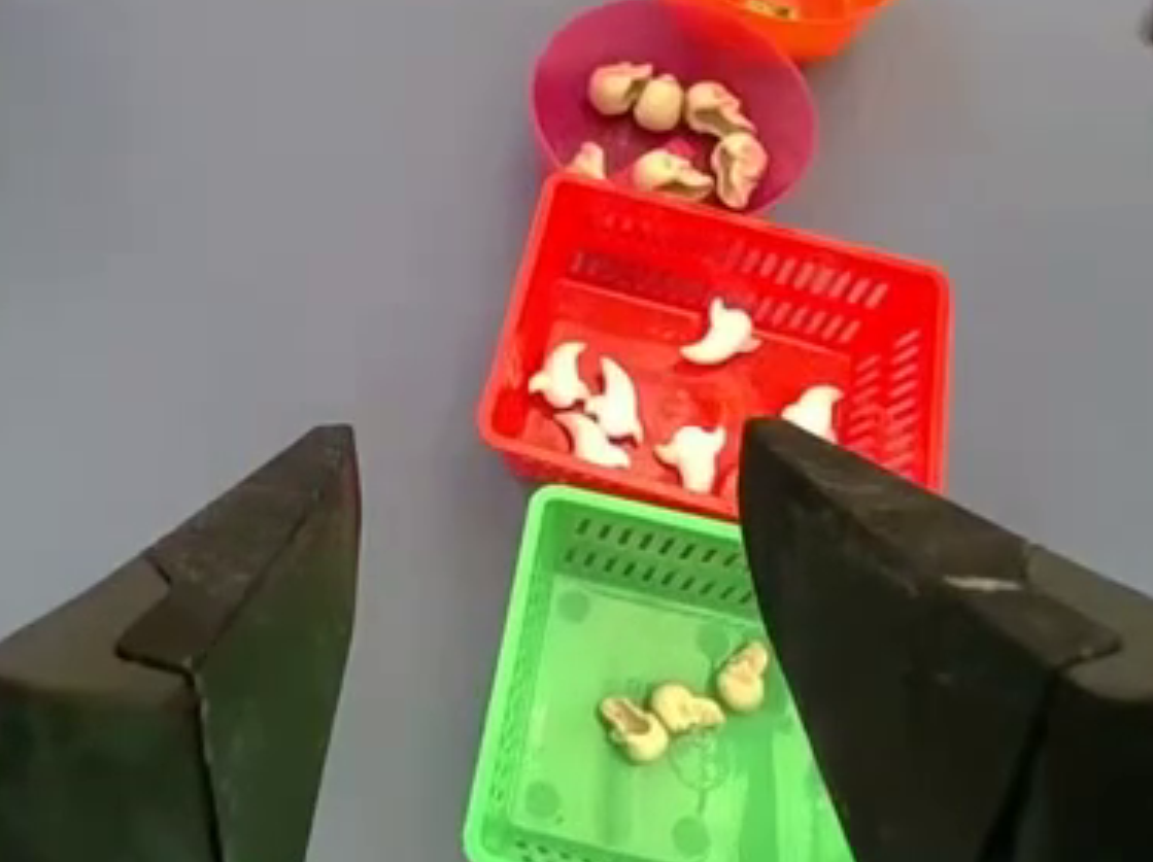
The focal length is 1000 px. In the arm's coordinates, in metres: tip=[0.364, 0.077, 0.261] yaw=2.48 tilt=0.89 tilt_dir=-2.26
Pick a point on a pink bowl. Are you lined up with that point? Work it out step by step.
Pink bowl: pixel (690, 38)
Going straight down, the gripper lands at: (459, 772)
Offset right in the image: about 0.099 m
Offset up in the image: about 0.295 m
Image right, in the arm's axes = (cos(yaw), sin(yaw)) = (cos(2.48), sin(2.48)) = (-0.789, 0.614)
Image up, in the arm's axes = (-sin(yaw), cos(yaw)) = (-0.614, -0.789)
Move = offset right * image right + offset up * image up = 0.099 * (-0.789, 0.614) + 0.295 * (-0.614, -0.789) = (-0.259, -0.172) m
New position = tip + move = (0.364, 0.077) + (-0.259, -0.172) = (0.105, -0.095) m
Distance to move = sqrt((-0.259)^2 + (-0.172)^2) = 0.311 m
Lined up (within 0.02 m)? 0.311 >= 0.02, so no
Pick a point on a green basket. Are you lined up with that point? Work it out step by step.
Green basket: pixel (629, 597)
Going straight down, the gripper lands at: (459, 772)
Offset right in the image: about 0.060 m
Offset up in the image: about 0.058 m
Image right, in the arm's axes = (cos(yaw), sin(yaw)) = (cos(2.48), sin(2.48)) = (-0.789, 0.614)
Image up, in the arm's axes = (-sin(yaw), cos(yaw)) = (-0.614, -0.789)
Move = offset right * image right + offset up * image up = 0.060 * (-0.789, 0.614) + 0.058 * (-0.614, -0.789) = (-0.083, -0.009) m
New position = tip + move = (0.364, 0.077) + (-0.083, -0.009) = (0.281, 0.068) m
Distance to move = sqrt((-0.083)^2 + (-0.009)^2) = 0.083 m
Lined up (within 0.02 m)? 0.083 >= 0.02, so no
